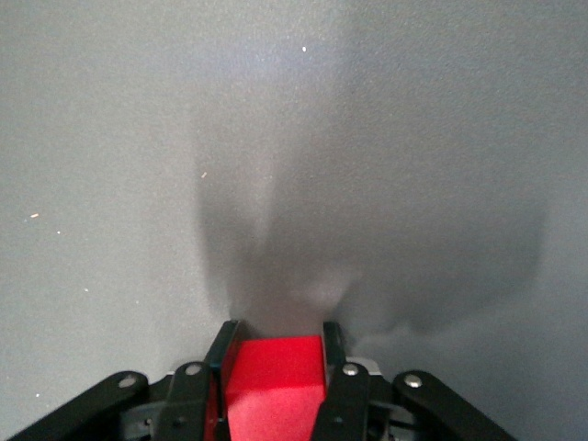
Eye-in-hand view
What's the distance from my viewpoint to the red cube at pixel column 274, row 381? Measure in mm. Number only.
122

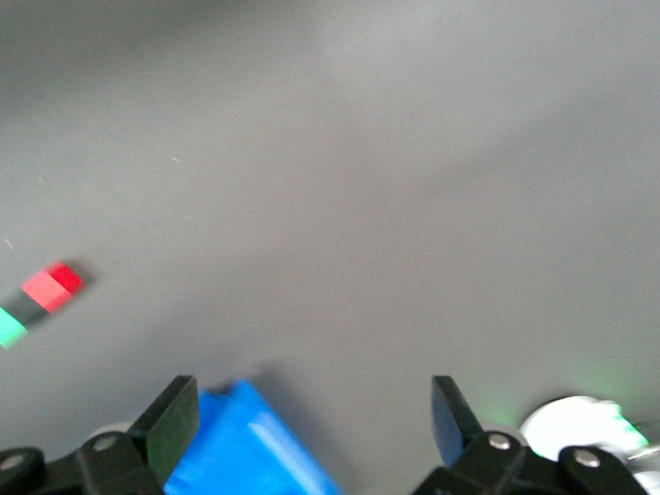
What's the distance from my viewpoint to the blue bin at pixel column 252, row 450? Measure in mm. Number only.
539

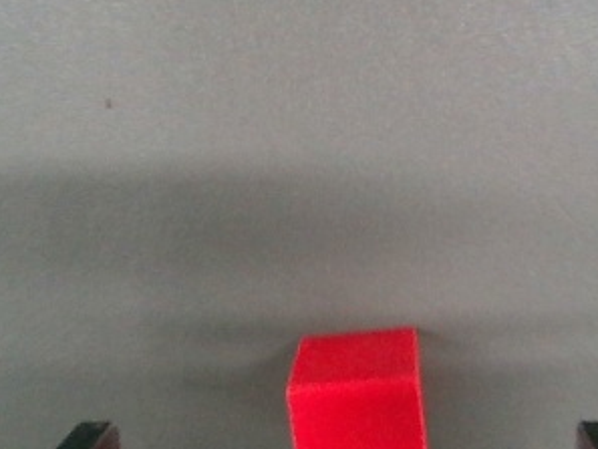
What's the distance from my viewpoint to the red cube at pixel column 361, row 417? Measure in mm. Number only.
206

